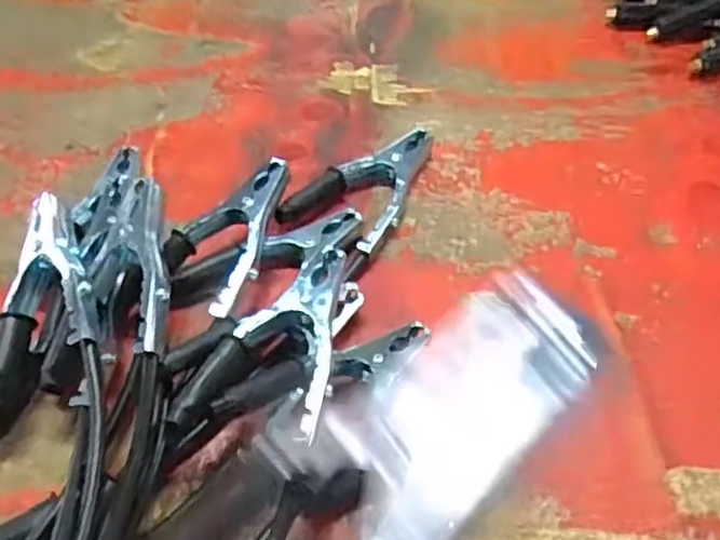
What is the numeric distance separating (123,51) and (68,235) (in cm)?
31.8

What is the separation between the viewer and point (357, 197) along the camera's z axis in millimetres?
568

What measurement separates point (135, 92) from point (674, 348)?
51.7 centimetres

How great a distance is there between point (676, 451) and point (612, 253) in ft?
0.52

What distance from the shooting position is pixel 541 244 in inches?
20.96

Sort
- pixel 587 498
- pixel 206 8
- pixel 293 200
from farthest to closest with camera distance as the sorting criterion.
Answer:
pixel 206 8, pixel 293 200, pixel 587 498

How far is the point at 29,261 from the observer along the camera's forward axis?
0.45m

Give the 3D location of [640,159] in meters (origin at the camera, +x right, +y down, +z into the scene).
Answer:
(0.235, -0.093, 0.588)

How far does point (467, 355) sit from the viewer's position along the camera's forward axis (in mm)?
169

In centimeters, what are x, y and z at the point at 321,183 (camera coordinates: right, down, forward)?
(-3.0, -6.8, 54.7)

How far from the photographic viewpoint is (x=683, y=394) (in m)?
0.45

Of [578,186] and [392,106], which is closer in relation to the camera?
[578,186]

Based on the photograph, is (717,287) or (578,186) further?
(578,186)

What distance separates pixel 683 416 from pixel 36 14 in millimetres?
725

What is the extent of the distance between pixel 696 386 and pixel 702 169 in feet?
0.70

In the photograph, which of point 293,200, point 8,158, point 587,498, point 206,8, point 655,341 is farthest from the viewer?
point 206,8

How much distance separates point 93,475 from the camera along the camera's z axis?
35.7 centimetres

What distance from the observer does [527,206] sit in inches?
21.92

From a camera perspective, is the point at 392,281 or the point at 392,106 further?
the point at 392,106

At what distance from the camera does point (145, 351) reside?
391 mm

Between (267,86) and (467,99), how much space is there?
7.45 inches

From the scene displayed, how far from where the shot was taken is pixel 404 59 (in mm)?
683

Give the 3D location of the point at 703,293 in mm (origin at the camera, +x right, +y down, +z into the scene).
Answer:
(248, 17, 506)
